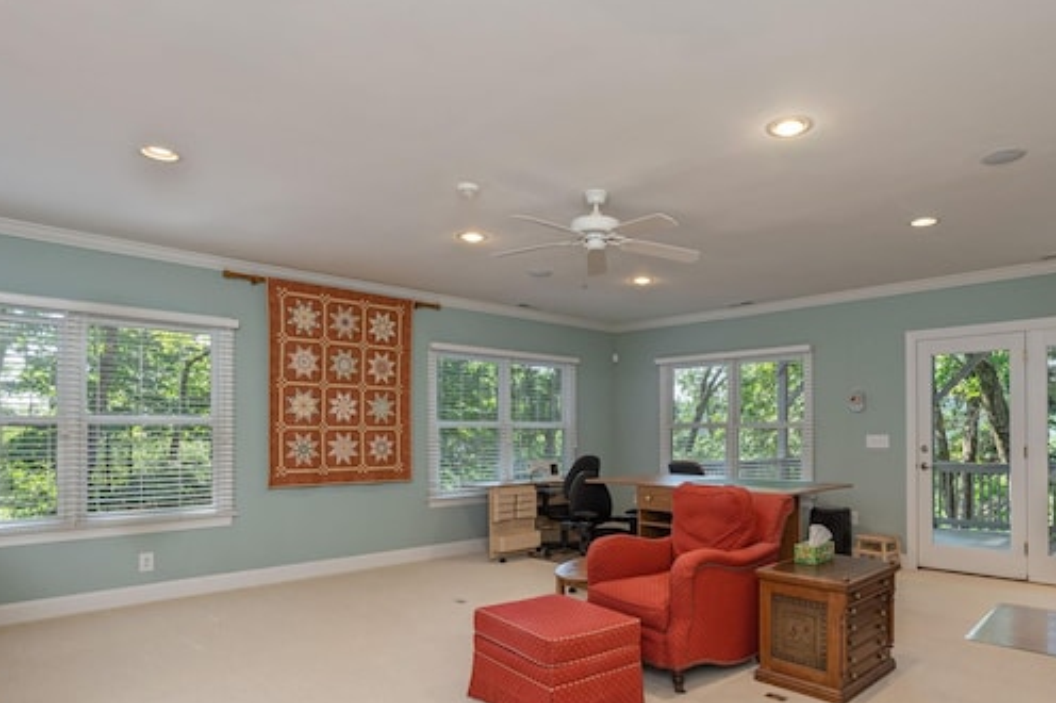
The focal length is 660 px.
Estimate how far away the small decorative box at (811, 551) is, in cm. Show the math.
Edges: (793, 553), (835, 553)
Actual size ≈ 20.7 cm
Apparent size = 835 − 793 = 42 px
Depth = focal length × actual size ÷ apparent size = 660 × 20.7 ÷ 42 = 325.3 cm
